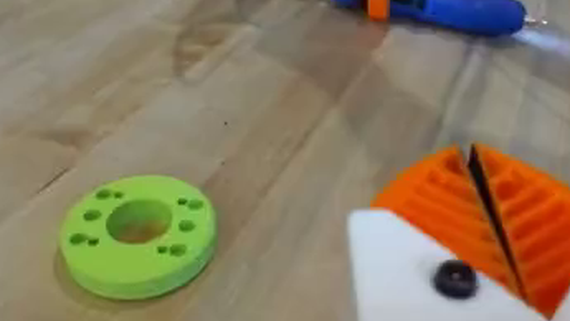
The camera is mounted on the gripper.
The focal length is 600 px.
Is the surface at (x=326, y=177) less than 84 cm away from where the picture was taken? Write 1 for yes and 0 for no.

1

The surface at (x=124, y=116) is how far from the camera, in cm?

49

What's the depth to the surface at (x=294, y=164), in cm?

45

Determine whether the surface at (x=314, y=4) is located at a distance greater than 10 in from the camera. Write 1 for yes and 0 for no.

1

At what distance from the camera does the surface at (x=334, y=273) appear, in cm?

37

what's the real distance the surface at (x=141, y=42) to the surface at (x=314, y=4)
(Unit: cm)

20

